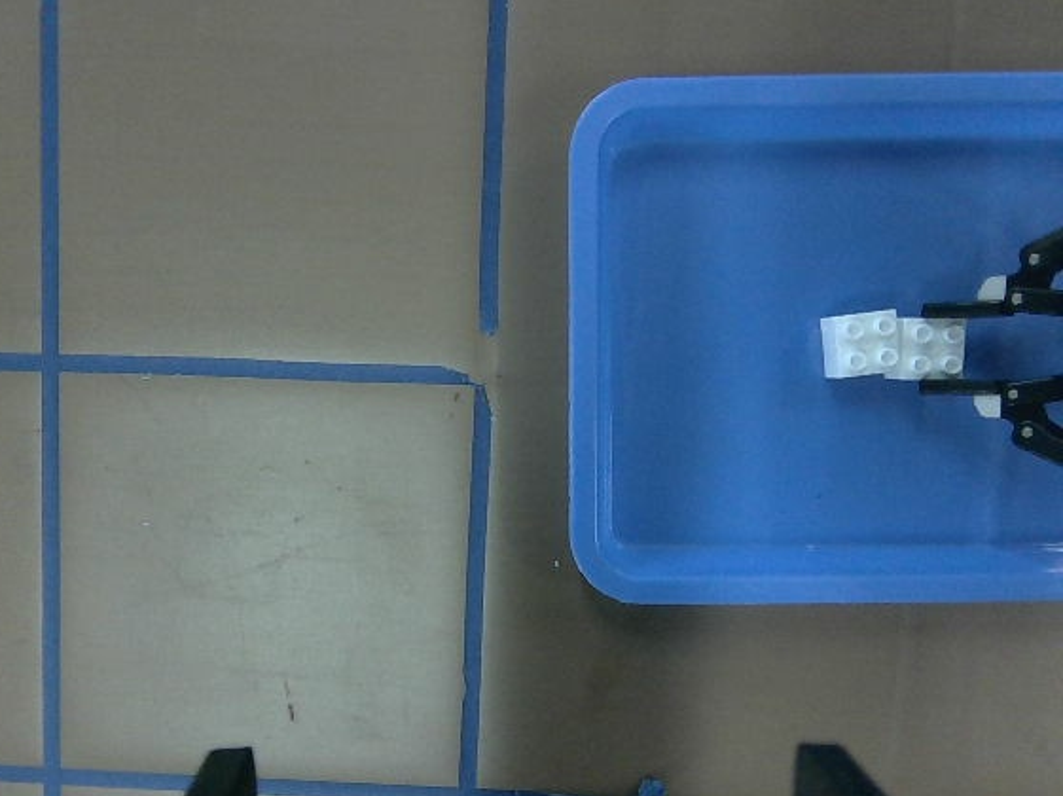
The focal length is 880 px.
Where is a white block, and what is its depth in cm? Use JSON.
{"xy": [863, 340], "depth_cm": 45.1}
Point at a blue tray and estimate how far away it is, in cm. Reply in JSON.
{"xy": [745, 209], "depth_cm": 46.7}
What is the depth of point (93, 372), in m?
0.487
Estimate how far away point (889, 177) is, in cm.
46.2
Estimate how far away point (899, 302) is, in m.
0.469
